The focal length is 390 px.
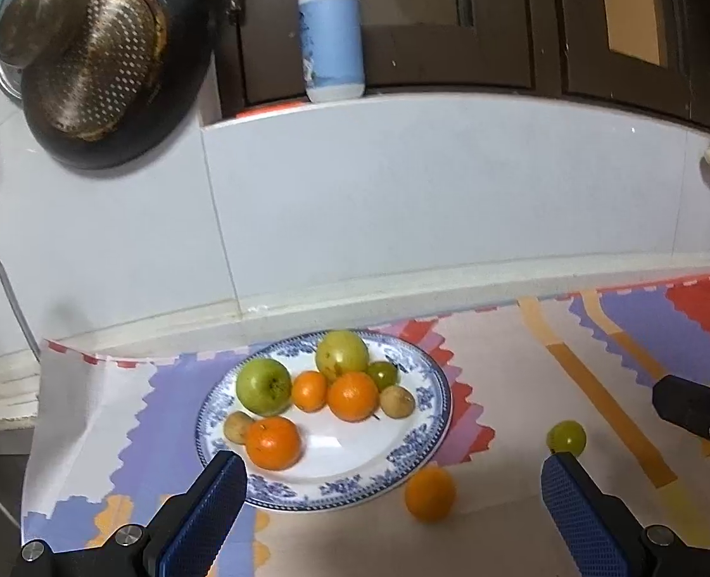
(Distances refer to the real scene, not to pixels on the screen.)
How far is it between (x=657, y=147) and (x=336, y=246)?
425mm

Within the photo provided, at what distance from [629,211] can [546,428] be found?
1.058 feet

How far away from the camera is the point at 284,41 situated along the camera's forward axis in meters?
0.365

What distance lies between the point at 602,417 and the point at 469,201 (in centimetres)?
24.9

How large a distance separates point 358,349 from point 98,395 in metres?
0.310

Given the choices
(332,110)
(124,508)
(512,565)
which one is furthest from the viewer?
(332,110)

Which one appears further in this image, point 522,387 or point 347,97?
point 347,97

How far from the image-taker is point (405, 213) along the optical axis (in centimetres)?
39.0

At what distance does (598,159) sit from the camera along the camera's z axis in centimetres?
37.1

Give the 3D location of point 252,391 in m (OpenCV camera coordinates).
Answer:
(-0.085, 0.081, 0.303)

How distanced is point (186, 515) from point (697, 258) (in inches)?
26.81

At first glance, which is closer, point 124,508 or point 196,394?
point 124,508

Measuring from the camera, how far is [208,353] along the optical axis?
41.2cm

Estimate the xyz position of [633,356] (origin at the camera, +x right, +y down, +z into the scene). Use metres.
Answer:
(0.287, 0.061, 0.324)

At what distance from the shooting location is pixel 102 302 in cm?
39.5

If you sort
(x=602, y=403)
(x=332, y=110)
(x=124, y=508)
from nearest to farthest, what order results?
(x=124, y=508) < (x=602, y=403) < (x=332, y=110)

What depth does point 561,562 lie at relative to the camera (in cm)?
16.2

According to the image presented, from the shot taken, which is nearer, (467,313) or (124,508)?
(124,508)

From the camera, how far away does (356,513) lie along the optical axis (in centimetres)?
22.3

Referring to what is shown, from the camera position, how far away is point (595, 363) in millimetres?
326

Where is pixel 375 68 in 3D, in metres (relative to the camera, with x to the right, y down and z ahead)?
(0.016, -0.248, 0.387)

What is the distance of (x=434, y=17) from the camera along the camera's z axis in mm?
373

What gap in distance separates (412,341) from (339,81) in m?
0.273
